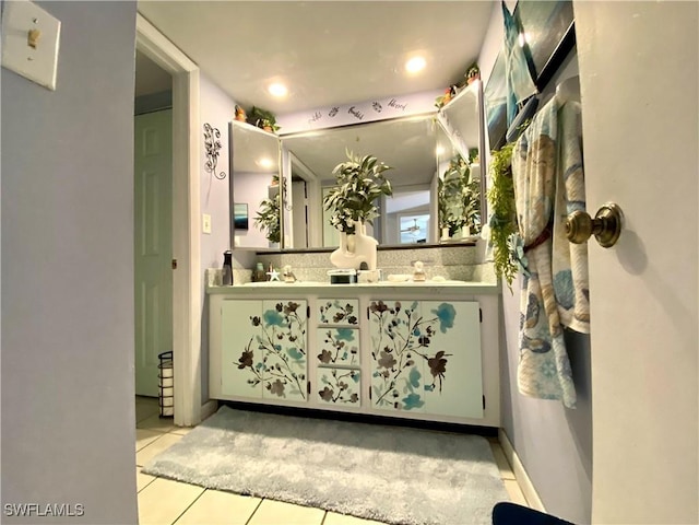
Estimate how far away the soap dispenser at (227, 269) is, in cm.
190.1
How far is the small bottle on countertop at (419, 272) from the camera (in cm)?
178.5
